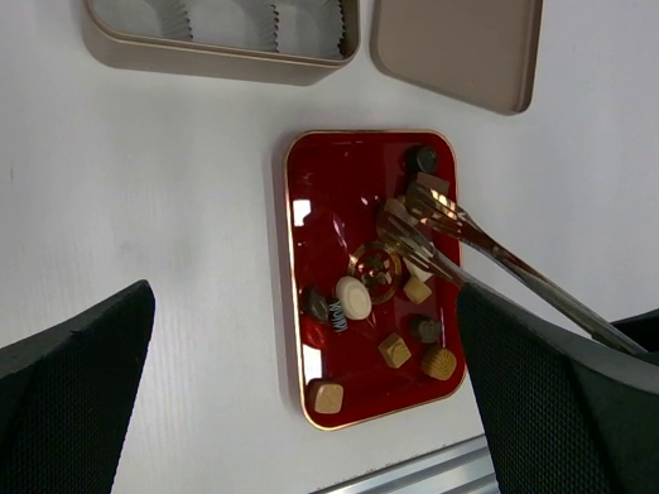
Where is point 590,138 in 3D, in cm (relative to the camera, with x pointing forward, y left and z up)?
(55.9, -29.3, 12.2)

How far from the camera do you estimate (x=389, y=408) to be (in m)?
0.43

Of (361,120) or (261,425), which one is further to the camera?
(361,120)

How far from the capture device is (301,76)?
0.37 m

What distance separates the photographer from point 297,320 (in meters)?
0.39

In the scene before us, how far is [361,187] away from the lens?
0.42m

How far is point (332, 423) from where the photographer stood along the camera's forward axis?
1.313ft

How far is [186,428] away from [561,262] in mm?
416

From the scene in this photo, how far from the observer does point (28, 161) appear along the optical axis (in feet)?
1.02

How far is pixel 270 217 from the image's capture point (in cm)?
38.9

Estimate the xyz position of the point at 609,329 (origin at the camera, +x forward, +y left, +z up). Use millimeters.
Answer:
(334, -186, -55)

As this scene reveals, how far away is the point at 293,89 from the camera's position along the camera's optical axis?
1.291 ft

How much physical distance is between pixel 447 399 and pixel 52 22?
44.6cm

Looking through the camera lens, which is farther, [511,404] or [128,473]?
[128,473]

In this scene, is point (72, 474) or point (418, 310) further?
point (418, 310)

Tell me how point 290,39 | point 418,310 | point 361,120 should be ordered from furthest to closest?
1. point 418,310
2. point 361,120
3. point 290,39

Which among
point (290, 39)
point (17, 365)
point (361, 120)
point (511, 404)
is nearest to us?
point (17, 365)

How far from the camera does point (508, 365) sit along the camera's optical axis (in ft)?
0.37

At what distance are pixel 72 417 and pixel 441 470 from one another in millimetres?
446

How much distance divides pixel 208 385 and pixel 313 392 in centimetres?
8.5

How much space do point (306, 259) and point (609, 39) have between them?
456 millimetres

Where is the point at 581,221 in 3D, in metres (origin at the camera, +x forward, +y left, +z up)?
(0.556, -0.280, 0.028)

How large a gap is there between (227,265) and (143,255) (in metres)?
0.06
